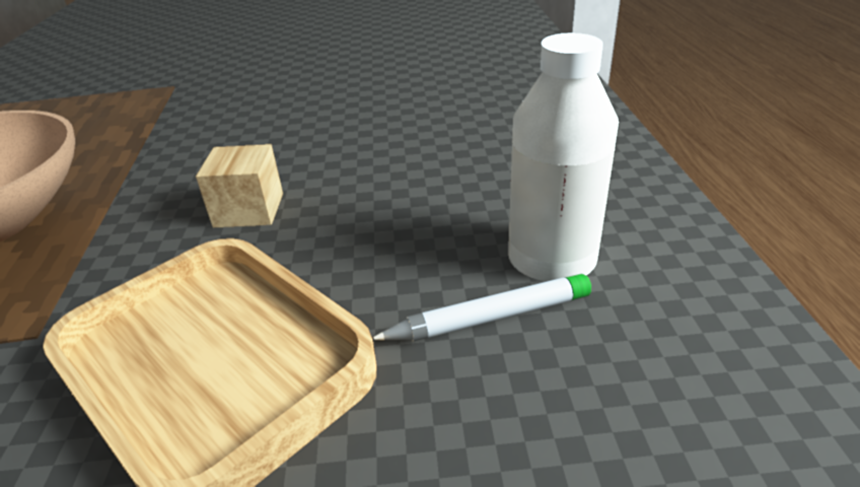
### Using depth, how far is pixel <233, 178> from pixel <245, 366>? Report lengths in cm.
Roughly 14.9 centimetres.

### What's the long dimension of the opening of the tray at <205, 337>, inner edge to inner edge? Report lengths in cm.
Roughly 14.3 centimetres.

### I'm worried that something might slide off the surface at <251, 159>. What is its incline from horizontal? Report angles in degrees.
Roughly 0°.

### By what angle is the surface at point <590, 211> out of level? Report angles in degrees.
Roughly 90°.

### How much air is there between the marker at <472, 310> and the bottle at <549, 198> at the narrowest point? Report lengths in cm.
Roughly 0.6 centimetres.

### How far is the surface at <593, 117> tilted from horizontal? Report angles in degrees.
Roughly 61°.

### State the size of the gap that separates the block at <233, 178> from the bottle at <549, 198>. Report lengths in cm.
Roughly 17.2 centimetres.

